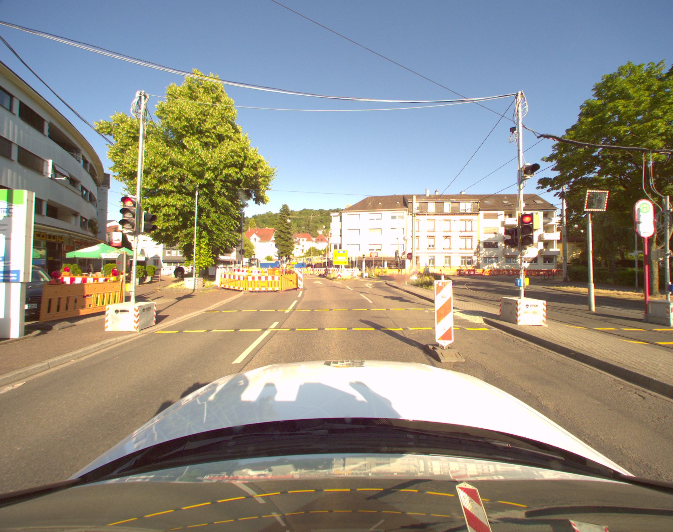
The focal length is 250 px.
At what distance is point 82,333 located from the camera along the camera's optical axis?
5.69 m

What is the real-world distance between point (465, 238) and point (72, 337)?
168ft

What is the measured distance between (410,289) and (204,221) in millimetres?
13358

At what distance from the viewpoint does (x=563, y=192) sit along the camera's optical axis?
16.0 m

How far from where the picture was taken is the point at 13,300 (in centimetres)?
525

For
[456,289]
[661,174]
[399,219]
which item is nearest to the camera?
[661,174]

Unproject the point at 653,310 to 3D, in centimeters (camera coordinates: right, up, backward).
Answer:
(919, -132, -742)

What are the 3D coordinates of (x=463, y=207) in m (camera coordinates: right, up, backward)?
(22.84, 10.59, -47.21)

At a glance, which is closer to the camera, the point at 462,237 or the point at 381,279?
the point at 381,279

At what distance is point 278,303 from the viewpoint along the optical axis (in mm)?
10423

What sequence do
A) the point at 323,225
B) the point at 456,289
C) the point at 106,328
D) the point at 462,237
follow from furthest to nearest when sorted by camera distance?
the point at 462,237 > the point at 323,225 > the point at 456,289 > the point at 106,328

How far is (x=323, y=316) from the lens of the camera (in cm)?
777

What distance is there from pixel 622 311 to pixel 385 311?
915 cm

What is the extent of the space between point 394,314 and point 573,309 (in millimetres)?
7399

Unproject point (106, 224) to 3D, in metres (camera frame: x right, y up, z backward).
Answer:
(-29.63, 4.94, -31.77)

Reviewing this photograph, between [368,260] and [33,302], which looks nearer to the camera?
[33,302]

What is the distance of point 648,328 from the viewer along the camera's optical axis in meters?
6.60

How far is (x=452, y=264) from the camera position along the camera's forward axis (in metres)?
47.0

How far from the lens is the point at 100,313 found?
26.8 feet

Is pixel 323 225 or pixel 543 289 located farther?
pixel 323 225

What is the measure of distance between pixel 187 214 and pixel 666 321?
21.6m

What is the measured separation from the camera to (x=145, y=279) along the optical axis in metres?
21.0

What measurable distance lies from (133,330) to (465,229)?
50480mm
